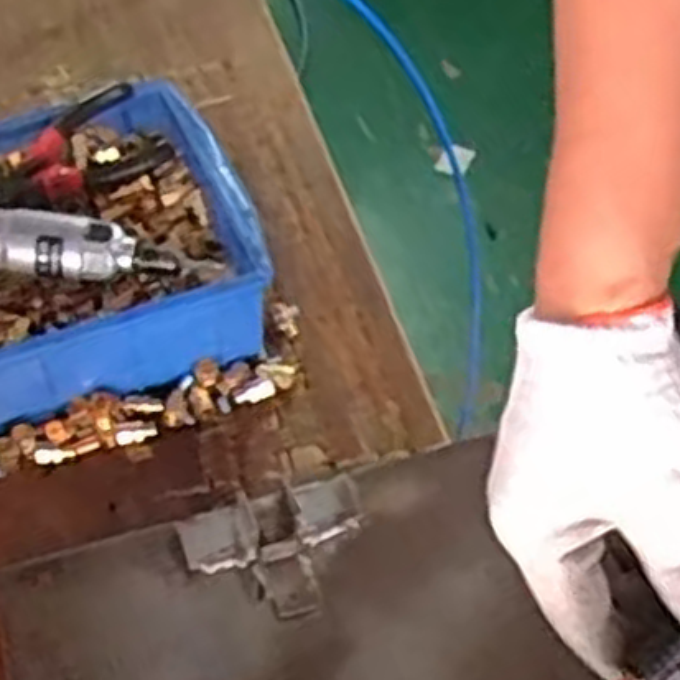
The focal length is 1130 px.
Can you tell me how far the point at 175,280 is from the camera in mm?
672

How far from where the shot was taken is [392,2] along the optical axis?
2.02m

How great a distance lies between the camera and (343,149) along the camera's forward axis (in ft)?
6.18

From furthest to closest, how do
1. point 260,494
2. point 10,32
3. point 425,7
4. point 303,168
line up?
1. point 425,7
2. point 10,32
3. point 303,168
4. point 260,494

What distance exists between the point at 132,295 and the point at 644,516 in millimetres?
339

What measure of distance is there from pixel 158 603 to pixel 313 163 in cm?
36.8

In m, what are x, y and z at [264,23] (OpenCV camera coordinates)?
(-0.063, -0.260, 0.928)

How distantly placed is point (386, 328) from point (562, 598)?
31.2 cm

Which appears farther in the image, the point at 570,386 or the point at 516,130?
the point at 516,130

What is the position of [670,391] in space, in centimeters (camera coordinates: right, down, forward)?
(12.0, 1.9, 43.8)

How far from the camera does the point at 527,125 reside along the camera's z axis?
203.6cm

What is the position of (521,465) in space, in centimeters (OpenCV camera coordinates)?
(6.9, 4.8, 45.4)

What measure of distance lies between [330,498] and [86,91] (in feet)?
1.41

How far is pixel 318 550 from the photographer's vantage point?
0.62 m

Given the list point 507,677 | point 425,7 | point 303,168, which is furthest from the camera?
point 425,7

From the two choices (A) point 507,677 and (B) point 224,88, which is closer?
(A) point 507,677

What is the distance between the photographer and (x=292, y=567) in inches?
24.01

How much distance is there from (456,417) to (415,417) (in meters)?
0.92

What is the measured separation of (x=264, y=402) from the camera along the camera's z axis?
0.69 m

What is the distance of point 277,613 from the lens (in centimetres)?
59.1

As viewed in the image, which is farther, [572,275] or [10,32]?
[10,32]

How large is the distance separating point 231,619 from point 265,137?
394mm

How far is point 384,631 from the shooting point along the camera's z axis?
59.0 centimetres
